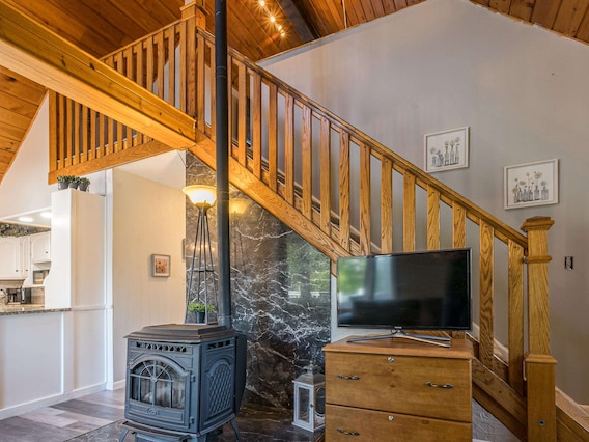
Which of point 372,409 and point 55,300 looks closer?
point 372,409

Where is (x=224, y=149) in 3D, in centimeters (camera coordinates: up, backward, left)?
(58, -317, 58)

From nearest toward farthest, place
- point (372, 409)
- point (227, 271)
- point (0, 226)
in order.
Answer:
1. point (372, 409)
2. point (227, 271)
3. point (0, 226)

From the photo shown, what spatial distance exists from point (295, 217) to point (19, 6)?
411 cm

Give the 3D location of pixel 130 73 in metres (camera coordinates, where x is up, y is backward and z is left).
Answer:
(1.62, -4.21, 1.80)

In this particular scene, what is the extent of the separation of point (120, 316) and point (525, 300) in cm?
425

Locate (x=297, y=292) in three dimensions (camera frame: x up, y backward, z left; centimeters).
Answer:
(-58, -319, -2)

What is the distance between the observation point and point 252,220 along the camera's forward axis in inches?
136

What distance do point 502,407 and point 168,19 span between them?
5.71m

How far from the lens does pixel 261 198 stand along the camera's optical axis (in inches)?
133

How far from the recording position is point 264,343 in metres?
3.28

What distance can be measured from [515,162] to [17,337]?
4.93 metres

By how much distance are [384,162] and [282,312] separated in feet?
4.79

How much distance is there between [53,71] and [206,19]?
209 cm

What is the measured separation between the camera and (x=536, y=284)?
2.41 meters

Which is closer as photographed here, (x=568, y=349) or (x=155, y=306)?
(x=568, y=349)

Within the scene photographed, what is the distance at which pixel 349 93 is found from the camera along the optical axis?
447 centimetres

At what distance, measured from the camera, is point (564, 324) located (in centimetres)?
345

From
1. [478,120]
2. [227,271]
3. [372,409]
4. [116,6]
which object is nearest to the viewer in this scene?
[372,409]

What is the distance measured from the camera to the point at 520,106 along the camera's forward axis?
3.69 m

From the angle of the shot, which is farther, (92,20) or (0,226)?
(0,226)

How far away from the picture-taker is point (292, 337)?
3166mm

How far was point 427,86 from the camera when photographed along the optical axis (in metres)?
4.09
